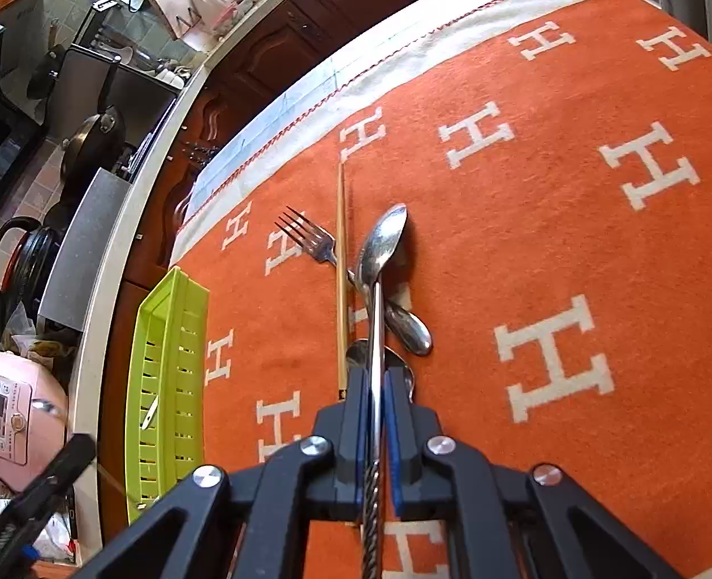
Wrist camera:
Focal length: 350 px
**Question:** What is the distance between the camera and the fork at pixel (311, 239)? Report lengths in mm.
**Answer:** 262 mm

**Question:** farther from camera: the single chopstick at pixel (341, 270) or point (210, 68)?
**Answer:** Point (210, 68)

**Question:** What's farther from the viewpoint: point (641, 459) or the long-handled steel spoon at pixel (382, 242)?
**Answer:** The long-handled steel spoon at pixel (382, 242)

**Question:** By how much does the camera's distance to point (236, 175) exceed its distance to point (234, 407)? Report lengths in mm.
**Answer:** 174 mm

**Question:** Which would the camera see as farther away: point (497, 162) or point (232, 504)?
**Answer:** Point (497, 162)

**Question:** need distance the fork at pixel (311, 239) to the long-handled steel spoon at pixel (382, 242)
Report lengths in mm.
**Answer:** 87 mm

